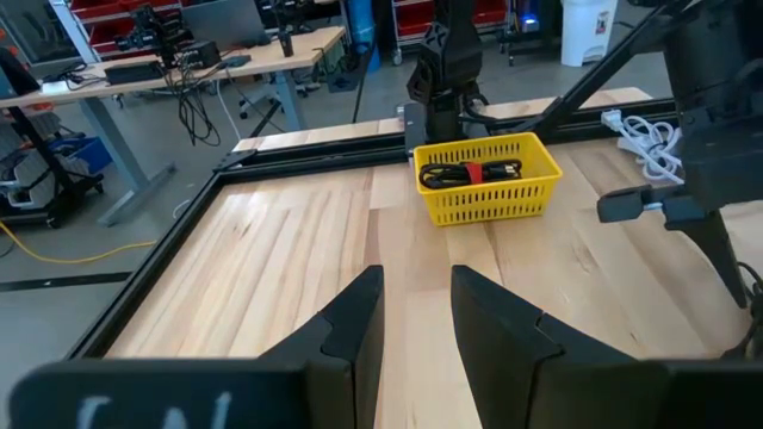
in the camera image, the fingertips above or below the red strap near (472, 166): below
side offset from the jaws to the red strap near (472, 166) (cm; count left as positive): -8.8
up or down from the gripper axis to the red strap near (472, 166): down
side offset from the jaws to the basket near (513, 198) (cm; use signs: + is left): -12.8
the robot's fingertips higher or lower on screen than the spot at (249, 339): higher
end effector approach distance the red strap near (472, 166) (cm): 33.3
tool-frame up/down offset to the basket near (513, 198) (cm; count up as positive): -6.8
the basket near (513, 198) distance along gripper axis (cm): 30.6
